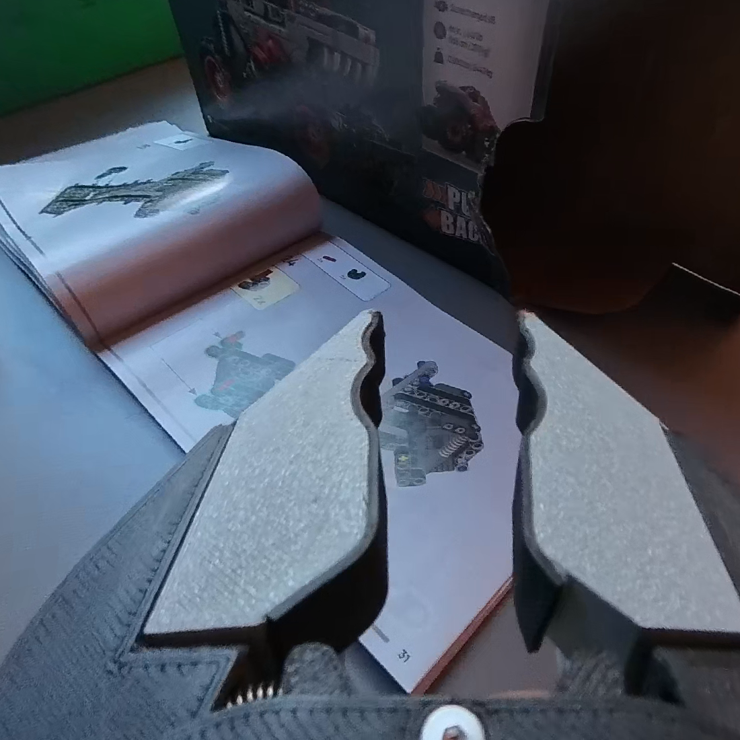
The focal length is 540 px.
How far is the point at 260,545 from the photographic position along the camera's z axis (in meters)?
0.076

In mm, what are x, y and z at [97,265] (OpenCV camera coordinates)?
(-110, -43, 248)

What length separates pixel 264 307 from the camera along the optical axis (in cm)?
26.3

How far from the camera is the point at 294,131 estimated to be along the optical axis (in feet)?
1.041

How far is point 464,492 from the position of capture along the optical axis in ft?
0.634

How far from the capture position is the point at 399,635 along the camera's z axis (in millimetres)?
162

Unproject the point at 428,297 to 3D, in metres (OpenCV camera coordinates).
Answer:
(0.032, -0.036, 0.268)

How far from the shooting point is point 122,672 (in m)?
0.064

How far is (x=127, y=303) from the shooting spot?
0.252 metres

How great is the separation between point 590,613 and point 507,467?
0.139m

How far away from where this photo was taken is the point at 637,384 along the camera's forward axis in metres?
0.221

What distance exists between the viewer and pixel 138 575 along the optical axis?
7.4 centimetres

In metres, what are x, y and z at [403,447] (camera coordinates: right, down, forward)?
(0.016, 0.030, 0.209)
